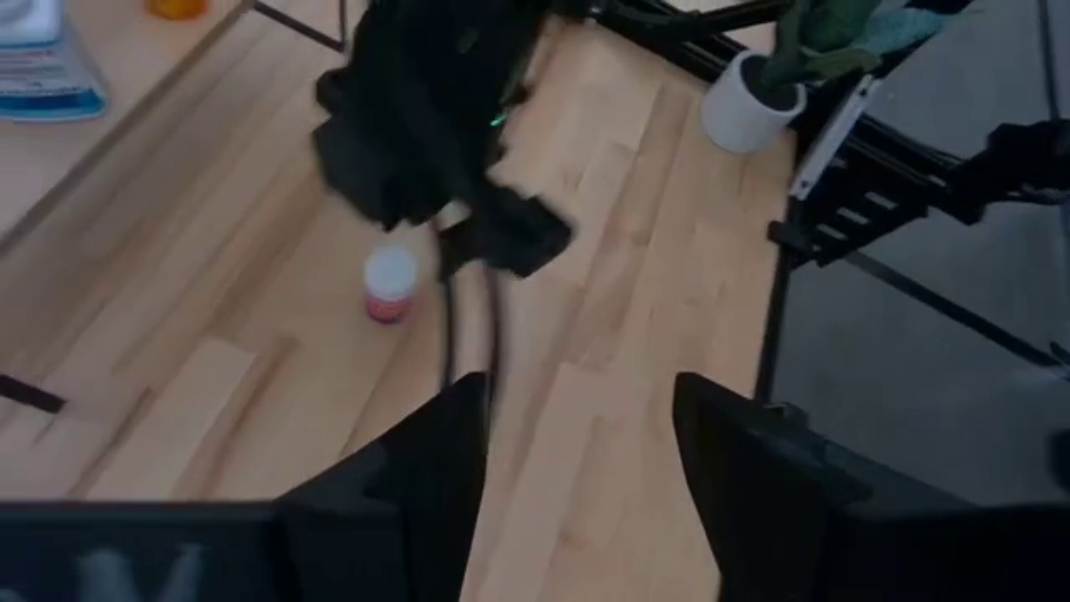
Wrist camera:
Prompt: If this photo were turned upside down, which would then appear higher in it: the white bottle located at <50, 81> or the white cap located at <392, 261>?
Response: The white cap

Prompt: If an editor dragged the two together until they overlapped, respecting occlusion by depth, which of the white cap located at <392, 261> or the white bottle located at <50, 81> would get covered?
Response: The white cap

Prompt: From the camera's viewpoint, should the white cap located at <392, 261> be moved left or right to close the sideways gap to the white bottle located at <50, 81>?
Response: Left

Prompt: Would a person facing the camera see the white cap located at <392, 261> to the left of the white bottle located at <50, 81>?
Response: Yes

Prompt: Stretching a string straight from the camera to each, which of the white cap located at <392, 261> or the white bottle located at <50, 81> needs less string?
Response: The white bottle

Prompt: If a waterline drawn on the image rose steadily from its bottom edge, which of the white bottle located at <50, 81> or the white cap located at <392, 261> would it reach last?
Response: The white bottle

